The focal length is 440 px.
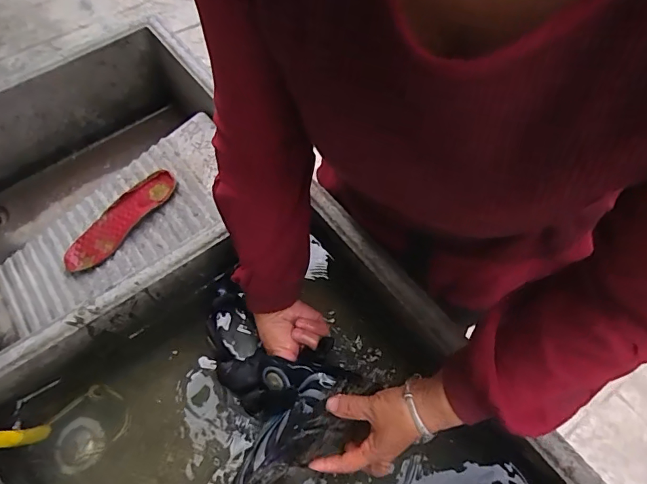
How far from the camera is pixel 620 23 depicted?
0.178 m

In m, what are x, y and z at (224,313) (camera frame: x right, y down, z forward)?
(-0.133, 0.096, 0.595)

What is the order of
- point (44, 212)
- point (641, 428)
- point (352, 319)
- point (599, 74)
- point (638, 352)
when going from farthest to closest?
point (641, 428) > point (44, 212) > point (352, 319) > point (638, 352) > point (599, 74)

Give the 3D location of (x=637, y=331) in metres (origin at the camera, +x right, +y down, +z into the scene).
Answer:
(0.225, 0.064, 0.317)

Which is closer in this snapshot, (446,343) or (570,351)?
(570,351)

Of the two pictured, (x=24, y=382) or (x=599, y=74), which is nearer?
(x=599, y=74)

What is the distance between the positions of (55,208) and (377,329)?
0.633 metres

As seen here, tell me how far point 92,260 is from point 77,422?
22.6cm

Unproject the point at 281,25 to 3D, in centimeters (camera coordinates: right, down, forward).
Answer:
(-2.3, -11.9, 24.3)

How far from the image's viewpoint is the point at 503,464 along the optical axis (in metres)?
0.496

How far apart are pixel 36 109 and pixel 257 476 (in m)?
0.718

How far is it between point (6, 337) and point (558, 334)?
0.722 m

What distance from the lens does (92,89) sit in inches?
32.55

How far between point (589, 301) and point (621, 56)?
20.6cm

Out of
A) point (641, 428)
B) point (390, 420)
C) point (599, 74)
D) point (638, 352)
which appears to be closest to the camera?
point (599, 74)

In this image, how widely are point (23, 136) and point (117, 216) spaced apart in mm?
273

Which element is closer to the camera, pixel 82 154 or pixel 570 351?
pixel 570 351

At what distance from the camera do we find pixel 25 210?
2.643ft

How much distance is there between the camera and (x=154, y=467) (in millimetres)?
579

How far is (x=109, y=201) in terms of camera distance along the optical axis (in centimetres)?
71.8

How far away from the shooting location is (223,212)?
0.477m

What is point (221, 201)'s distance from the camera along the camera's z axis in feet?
1.522

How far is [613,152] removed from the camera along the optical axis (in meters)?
0.212
